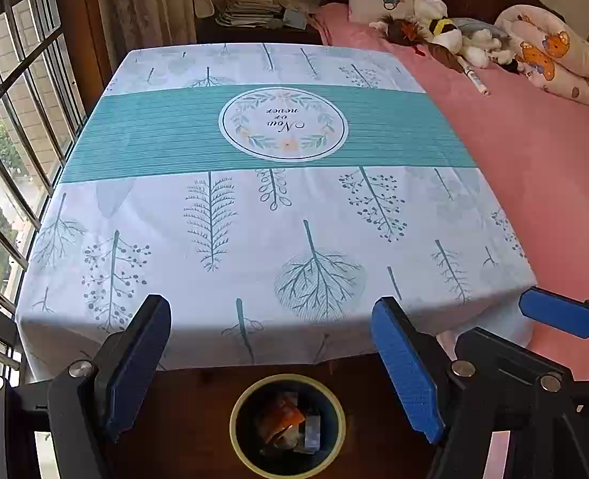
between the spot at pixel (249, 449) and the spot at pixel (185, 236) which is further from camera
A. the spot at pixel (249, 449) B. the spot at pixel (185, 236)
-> A
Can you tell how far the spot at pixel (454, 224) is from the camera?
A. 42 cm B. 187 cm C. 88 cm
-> A
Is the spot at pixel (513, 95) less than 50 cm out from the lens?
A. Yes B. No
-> B
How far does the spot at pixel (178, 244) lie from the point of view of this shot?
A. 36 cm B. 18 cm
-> A
